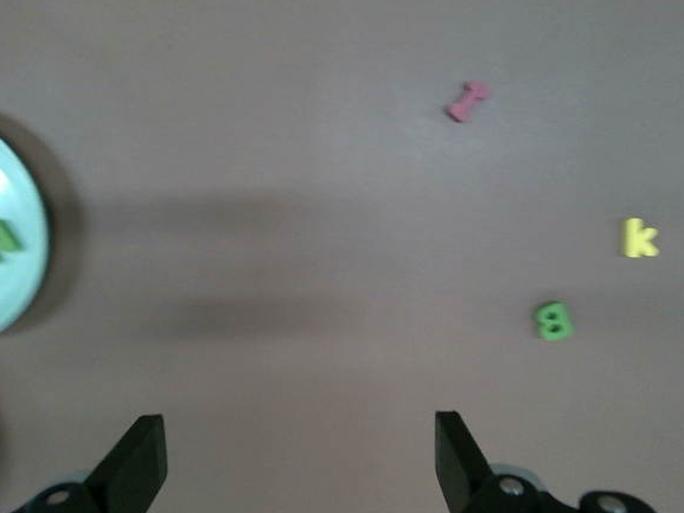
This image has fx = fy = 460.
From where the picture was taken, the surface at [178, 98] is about 36.3 cm away.
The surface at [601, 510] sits 9.5 cm from the camera.
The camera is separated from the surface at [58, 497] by 10.1 cm.
